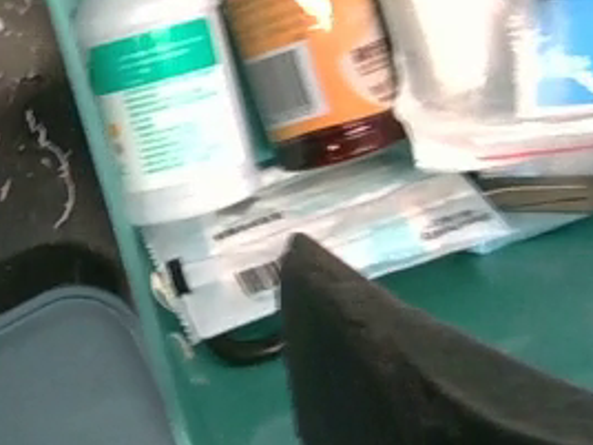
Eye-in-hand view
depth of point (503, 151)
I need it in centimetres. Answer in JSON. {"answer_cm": 24.5}
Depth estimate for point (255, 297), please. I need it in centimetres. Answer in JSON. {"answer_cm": 25.3}
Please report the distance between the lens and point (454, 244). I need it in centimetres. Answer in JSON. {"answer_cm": 26.5}
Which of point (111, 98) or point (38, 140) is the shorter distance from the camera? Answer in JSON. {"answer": "point (111, 98)"}
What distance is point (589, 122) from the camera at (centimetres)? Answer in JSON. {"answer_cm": 23.9}
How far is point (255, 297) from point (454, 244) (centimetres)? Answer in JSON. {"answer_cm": 6.0}
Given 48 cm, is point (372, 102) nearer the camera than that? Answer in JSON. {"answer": true}
